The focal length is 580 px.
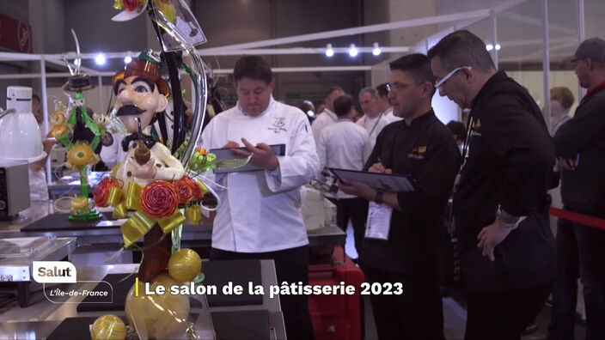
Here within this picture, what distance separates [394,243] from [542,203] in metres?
0.62

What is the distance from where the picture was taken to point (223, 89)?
531cm

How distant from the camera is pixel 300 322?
2.29 metres

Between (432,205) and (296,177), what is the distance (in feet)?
1.67

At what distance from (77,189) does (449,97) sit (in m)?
3.46

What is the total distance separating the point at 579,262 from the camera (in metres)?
2.93

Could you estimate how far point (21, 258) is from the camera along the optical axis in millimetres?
1406

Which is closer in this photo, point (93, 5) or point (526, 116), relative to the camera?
point (526, 116)

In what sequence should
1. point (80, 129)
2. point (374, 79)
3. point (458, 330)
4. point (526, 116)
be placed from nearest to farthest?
1. point (526, 116)
2. point (80, 129)
3. point (458, 330)
4. point (374, 79)

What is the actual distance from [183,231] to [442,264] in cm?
123

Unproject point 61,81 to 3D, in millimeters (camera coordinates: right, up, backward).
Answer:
(-4459, 1629, -10727)

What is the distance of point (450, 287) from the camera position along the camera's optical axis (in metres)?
4.31

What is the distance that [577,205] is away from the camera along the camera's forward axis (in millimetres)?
2871

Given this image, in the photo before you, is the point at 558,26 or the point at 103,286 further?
the point at 558,26

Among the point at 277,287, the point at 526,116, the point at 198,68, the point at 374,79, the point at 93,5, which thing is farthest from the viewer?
the point at 93,5

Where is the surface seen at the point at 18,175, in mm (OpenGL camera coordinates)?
(-1358, -27, -2773)

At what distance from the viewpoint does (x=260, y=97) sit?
2.24m

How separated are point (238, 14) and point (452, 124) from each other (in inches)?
344

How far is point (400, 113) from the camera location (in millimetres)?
2238

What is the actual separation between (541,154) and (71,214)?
2223 mm

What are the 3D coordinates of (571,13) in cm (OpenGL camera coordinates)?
(157, 92, -340)

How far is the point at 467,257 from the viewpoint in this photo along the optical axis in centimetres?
181

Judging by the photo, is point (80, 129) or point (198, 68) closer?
point (198, 68)
